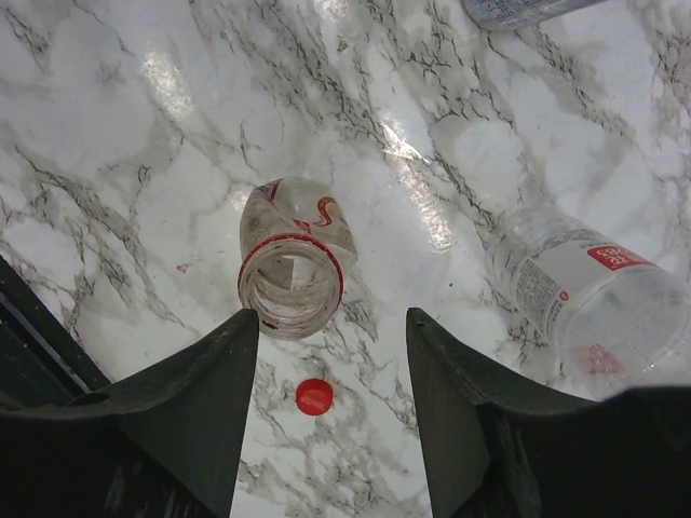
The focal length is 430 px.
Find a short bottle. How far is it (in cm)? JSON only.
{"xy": [612, 313], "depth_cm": 19.0}
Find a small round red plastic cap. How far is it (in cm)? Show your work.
Pixel: (315, 393)
Endpoints: (296, 397), (333, 397)
Size in pixels = 333 - 296 = 37 px
Real size: about 2.9 cm
Distance = focal length * real size / size in pixels = 430 * 2.9 / 37 = 33.7 cm
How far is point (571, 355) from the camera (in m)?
0.203
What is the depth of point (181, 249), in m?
0.299
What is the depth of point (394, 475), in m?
0.388
